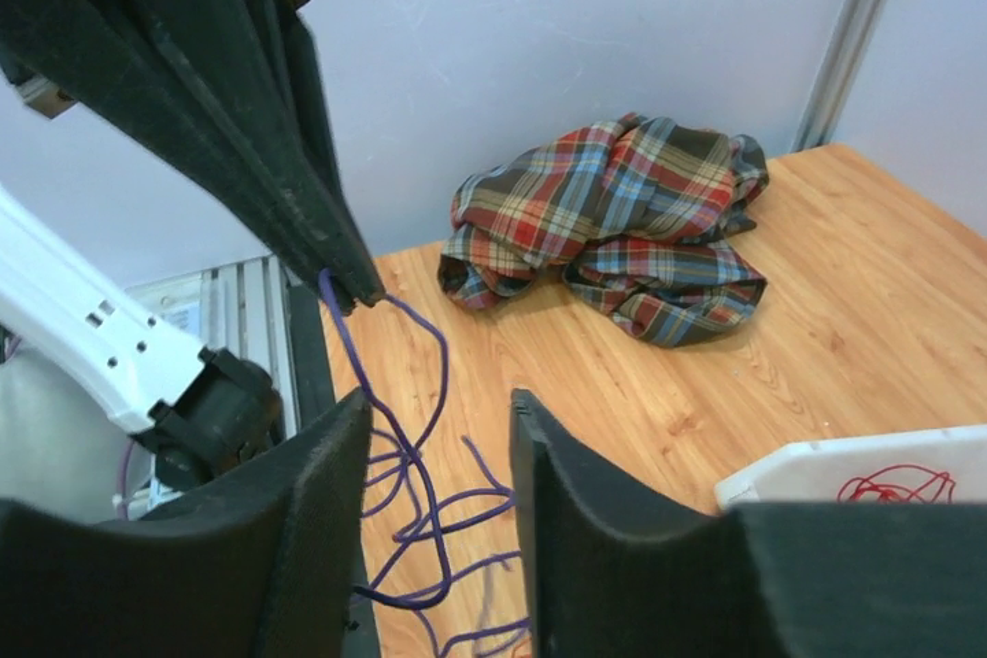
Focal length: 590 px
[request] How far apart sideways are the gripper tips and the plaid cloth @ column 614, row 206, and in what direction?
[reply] right 14.4cm
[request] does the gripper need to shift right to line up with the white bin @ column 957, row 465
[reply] yes
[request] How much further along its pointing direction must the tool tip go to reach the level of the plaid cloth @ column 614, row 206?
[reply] roughly 36.3cm
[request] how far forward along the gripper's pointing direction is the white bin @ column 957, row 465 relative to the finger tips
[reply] roughly 10.6cm
